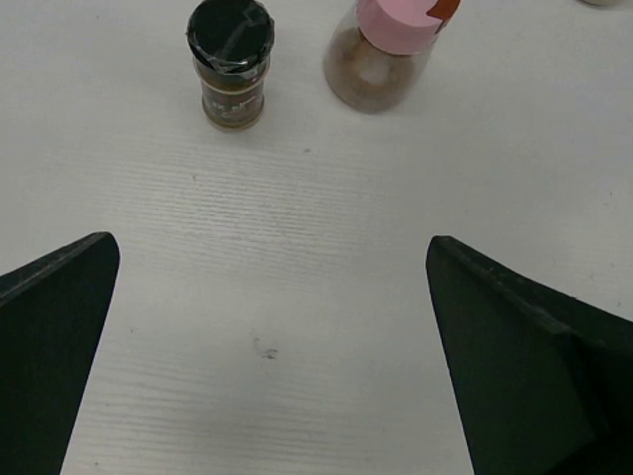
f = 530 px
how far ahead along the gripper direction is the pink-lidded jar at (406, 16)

roughly 0.139m

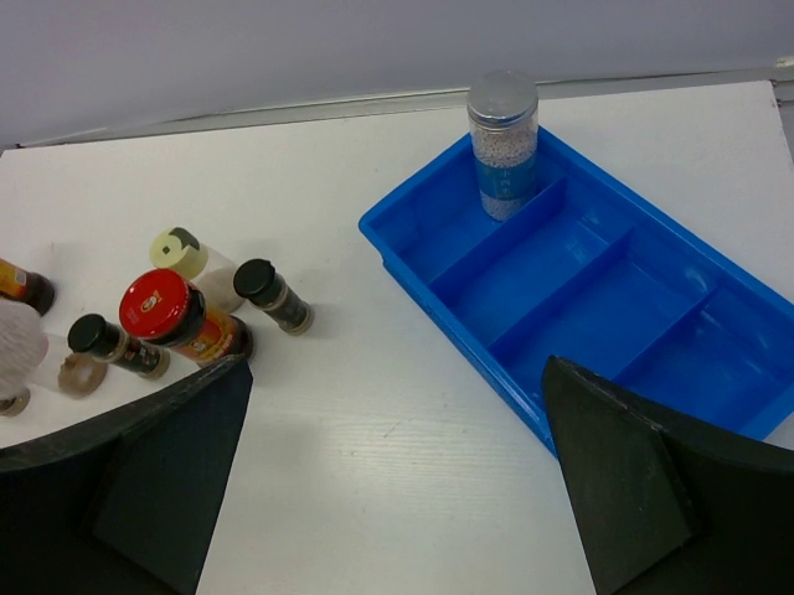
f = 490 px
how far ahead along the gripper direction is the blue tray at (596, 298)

roughly 0.222m

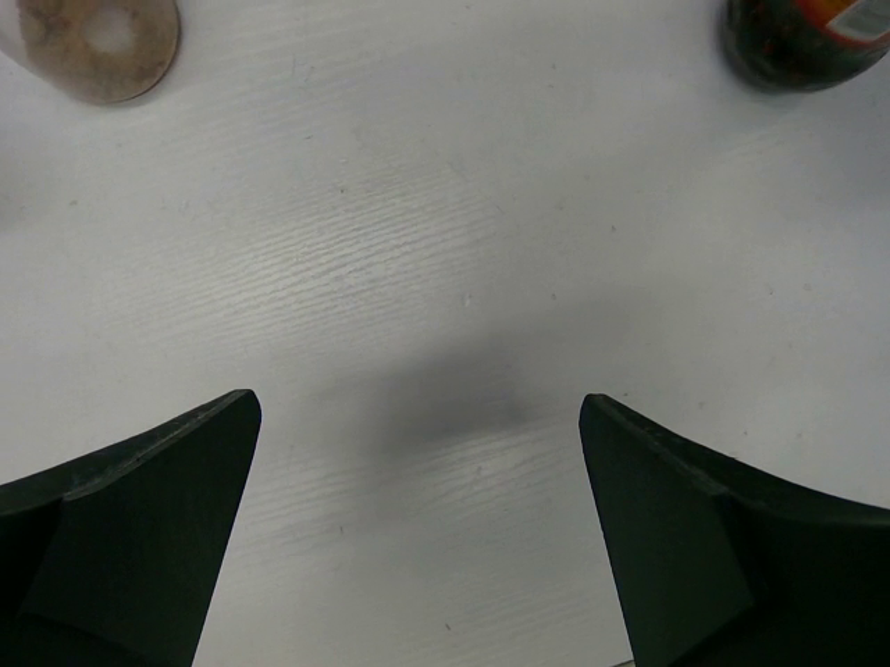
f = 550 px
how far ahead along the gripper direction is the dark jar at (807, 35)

roughly 0.132m

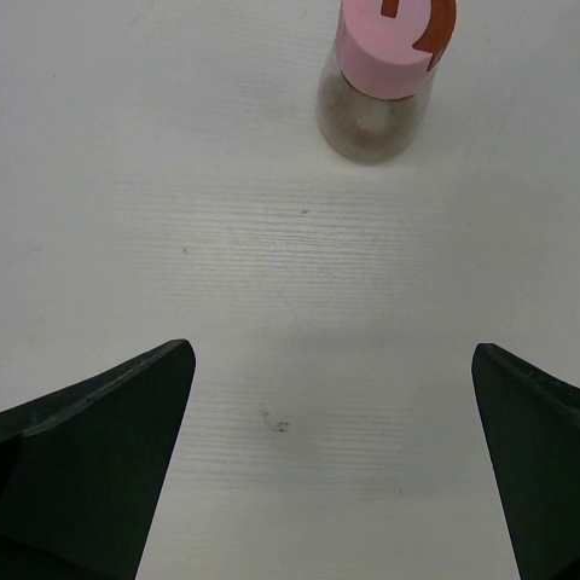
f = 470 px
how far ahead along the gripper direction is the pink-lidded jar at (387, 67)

roughly 0.108m

